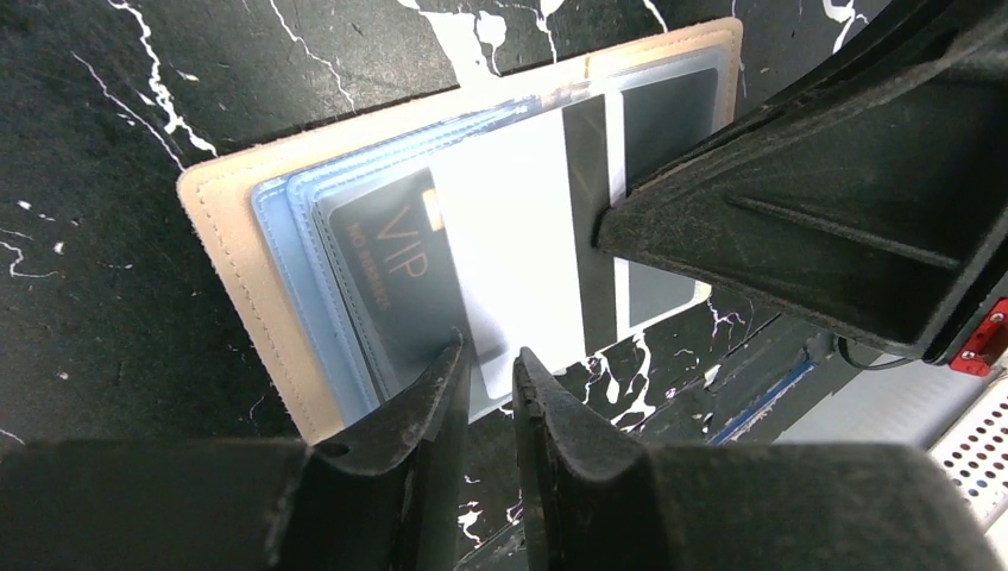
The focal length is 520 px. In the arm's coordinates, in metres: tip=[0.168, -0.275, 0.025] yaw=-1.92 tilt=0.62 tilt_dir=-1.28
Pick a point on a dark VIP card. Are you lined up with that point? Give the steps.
Dark VIP card: at (386, 226)
Spot straight below the gripper: (478, 343)
Error right in the picture ≈ -0.024 m
Error up in the picture ≈ 0.042 m
Picture right, in the arm's axes = (cos(yaw), sin(yaw)) = (cos(-1.92), sin(-1.92)) = (-0.342, -0.940)
Picture up, in the arm's axes = (-sin(yaw), cos(yaw)) = (0.940, -0.342)
Move = error right · picture right + error up · picture up = -0.024 · (-0.342, -0.940) + 0.042 · (0.940, -0.342) = (0.048, 0.008) m
Goal = tip + move = (0.168, -0.275) + (0.048, 0.008) = (0.216, -0.267) m
Distance to move = √(0.048² + 0.008²) = 0.049 m
Lined up (within 0.02 m)? 0.049 ≥ 0.02, so no
